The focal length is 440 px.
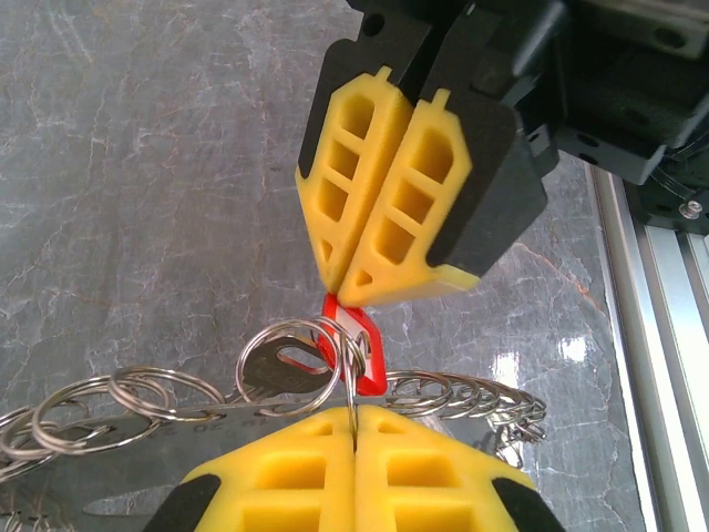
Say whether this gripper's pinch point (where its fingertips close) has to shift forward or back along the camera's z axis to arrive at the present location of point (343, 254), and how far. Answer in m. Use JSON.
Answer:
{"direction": "forward", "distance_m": 0.031}

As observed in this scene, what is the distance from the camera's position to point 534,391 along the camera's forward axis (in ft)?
0.777

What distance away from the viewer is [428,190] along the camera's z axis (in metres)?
0.103

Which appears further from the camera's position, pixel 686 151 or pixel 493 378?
pixel 686 151

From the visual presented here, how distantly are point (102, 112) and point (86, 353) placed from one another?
7.75 inches

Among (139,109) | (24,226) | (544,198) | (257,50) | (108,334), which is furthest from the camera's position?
(257,50)

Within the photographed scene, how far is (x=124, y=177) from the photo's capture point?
0.967 ft

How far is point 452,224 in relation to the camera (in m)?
0.100

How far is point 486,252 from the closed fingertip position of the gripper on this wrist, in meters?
0.058

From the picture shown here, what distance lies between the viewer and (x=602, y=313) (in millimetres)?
268

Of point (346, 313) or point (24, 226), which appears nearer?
point (346, 313)

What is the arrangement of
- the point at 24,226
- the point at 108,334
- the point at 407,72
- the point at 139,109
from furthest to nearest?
the point at 139,109 → the point at 24,226 → the point at 108,334 → the point at 407,72

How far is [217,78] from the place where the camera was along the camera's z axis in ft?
1.184

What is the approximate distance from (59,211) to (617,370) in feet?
1.159

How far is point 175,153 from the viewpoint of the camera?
0.310 m

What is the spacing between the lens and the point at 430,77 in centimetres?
9.8

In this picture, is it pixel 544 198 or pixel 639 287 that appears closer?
pixel 544 198

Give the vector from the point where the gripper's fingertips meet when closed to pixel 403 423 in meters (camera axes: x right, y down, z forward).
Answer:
(0.009, -0.005, -0.012)

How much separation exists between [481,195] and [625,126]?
4.8 cm

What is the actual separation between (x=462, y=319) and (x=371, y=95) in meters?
0.177

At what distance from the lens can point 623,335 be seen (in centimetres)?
26.2

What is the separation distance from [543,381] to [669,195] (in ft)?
0.602

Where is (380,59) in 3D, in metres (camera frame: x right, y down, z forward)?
(0.008, -0.051, 0.107)

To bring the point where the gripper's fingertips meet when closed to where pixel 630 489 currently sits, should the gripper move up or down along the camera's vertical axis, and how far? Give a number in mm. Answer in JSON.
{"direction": "down", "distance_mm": 75}

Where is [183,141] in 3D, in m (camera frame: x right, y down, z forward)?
(-0.121, -0.092, 0.318)

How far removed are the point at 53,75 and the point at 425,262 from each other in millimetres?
381

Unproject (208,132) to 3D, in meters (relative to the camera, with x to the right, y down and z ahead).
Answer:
(-0.105, -0.101, 0.325)
